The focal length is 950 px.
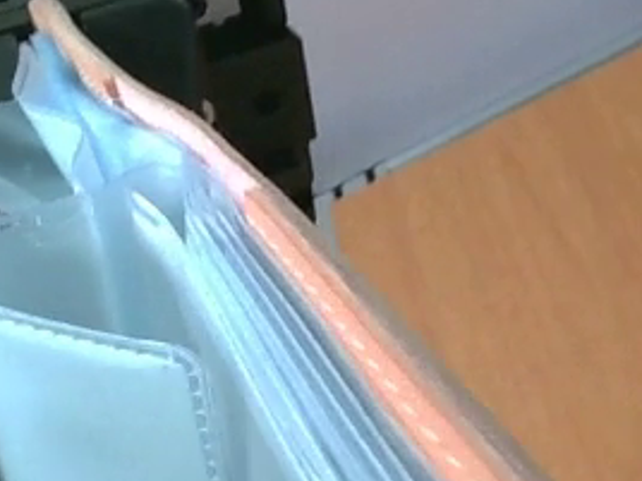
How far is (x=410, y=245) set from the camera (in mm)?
668

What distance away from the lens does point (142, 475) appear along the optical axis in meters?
0.109

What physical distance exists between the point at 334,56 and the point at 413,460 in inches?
26.63

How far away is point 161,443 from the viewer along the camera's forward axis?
0.105 metres

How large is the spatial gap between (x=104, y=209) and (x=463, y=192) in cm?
57.8

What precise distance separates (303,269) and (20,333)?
41mm

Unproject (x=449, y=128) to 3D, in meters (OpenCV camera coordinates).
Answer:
(0.106, -0.092, 0.772)

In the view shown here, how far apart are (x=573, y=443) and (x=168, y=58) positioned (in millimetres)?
404

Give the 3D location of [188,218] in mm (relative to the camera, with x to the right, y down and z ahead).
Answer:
(-14, -2, 99)

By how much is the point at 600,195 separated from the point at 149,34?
0.484 m

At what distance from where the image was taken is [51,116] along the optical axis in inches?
5.12

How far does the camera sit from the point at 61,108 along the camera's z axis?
130mm

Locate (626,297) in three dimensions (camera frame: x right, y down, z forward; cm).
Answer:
(18.2, 3.4, 55.1)

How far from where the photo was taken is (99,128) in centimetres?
12.0

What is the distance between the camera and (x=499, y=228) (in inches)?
25.00

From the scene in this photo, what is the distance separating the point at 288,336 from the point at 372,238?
61.1 cm

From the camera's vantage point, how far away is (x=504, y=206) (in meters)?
0.645

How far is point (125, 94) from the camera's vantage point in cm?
11.9
